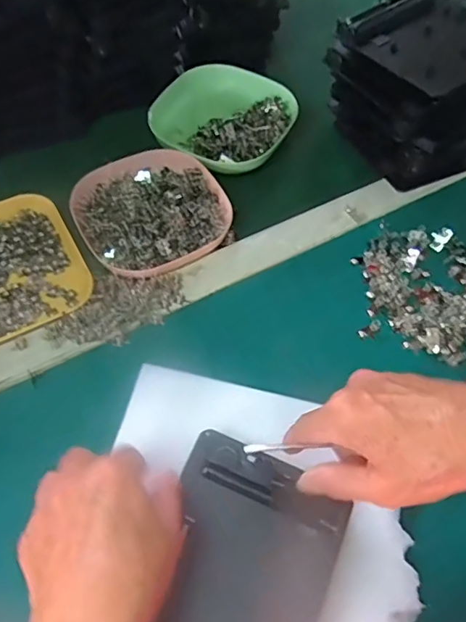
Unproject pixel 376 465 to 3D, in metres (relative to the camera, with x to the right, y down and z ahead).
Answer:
(0.075, 0.081, 0.277)

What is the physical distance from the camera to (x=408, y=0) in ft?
1.604

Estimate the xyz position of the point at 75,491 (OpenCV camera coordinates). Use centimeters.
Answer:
(-8.3, 9.5, 27.6)

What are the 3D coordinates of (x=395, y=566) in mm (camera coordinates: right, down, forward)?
(105, 166, 344)

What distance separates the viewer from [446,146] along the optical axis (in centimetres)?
50.8

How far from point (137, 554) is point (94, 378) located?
0.197 meters

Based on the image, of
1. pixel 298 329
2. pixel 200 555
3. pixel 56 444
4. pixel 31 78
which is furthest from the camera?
pixel 31 78

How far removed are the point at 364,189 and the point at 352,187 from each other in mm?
13

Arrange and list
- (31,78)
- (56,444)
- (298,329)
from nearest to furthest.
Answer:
(56,444), (298,329), (31,78)

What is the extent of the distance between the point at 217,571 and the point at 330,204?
1.146 ft

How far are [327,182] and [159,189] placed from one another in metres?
0.178

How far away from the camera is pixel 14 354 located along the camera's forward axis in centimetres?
42.2

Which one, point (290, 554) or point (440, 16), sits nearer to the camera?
point (290, 554)

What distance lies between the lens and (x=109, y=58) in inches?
20.74

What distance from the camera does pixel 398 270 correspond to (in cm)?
47.6

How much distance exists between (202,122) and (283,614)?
471mm

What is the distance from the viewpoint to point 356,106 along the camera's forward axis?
52.4 cm

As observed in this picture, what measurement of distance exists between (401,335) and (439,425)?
0.620 ft

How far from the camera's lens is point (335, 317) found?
17.90 inches

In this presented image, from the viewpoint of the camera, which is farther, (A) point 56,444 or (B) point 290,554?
(A) point 56,444

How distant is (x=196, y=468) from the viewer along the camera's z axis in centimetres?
35.5

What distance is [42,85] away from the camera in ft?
1.672

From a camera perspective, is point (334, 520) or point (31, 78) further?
point (31, 78)
